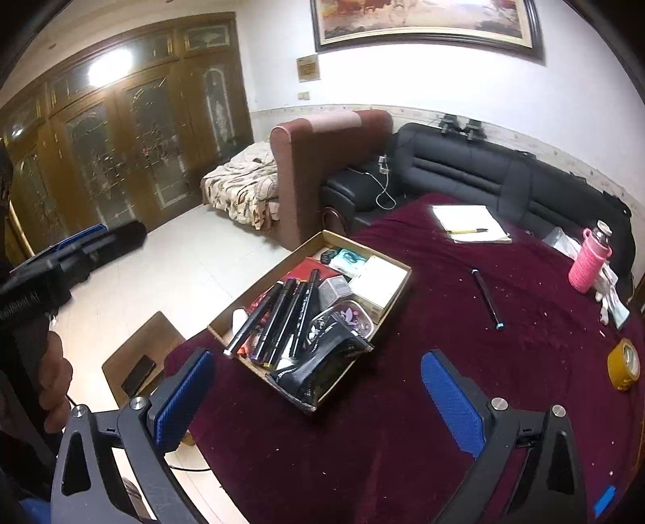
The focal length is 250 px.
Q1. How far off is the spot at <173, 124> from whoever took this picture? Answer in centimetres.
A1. 210.5cm

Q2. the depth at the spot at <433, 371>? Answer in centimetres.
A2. 9.7cm

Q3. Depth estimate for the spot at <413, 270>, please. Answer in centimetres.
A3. 47.6cm

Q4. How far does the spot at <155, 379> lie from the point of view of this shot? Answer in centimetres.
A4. 62.2cm

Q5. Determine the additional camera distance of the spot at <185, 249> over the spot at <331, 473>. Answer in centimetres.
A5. 184.8cm

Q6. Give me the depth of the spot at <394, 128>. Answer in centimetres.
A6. 166.3cm

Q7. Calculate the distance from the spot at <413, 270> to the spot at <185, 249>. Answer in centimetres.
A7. 216.6cm

